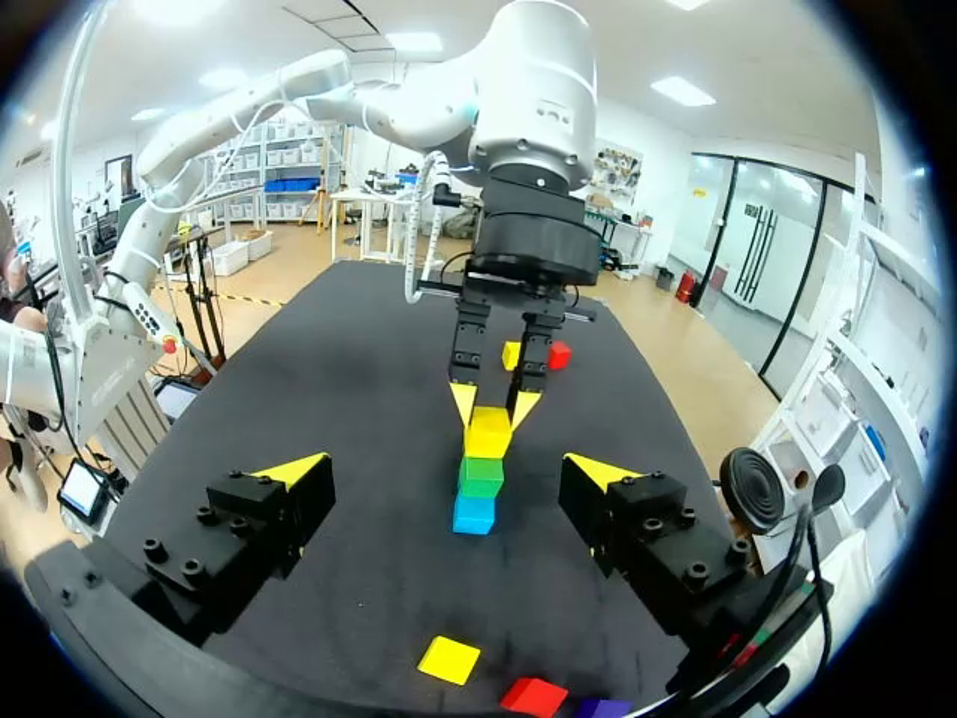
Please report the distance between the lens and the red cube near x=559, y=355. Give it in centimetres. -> 45.7 centimetres
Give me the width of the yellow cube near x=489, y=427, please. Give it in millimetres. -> 34 millimetres
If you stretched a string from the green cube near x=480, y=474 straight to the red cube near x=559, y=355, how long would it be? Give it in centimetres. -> 28.0 centimetres
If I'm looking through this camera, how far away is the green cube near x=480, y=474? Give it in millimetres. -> 228 millimetres
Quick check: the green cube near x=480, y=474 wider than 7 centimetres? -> No
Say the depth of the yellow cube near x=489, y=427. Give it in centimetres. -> 23.5 centimetres
